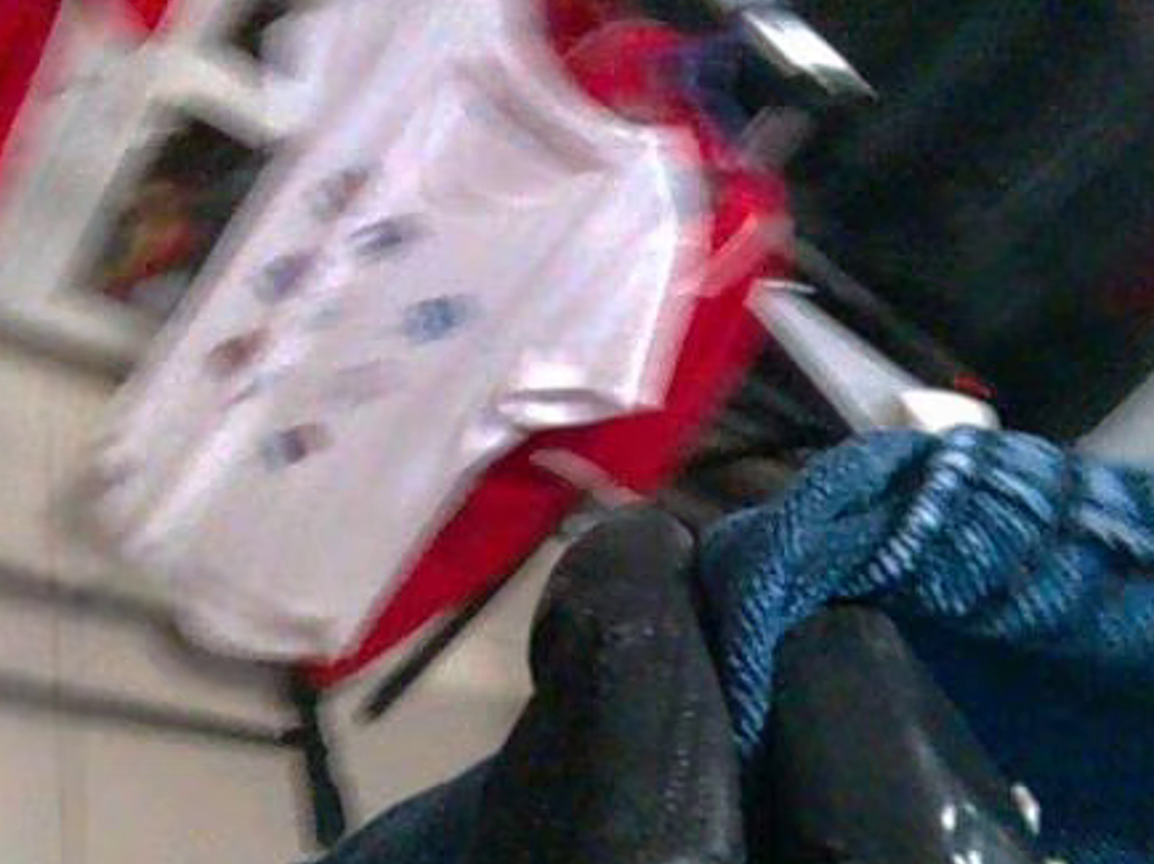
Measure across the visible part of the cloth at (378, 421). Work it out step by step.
Actual span ≈ 57.1 cm
Endpoints: (264, 654), (555, 63)
Span in pixels = √((555 - 264)² + (654 - 63)²) = 659 px
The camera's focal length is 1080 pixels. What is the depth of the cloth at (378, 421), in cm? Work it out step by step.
Depth = focal length × actual span / span in pixels = 1080 × 57.1 / 659 = 93.6 cm
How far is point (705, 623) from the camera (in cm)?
7.4
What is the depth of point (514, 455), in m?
0.918
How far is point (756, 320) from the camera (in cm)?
88.2
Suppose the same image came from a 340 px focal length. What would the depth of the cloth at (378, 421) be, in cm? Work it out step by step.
Depth = focal length × actual span / span in pixels = 340 × 57.1 / 659 = 29.5 cm
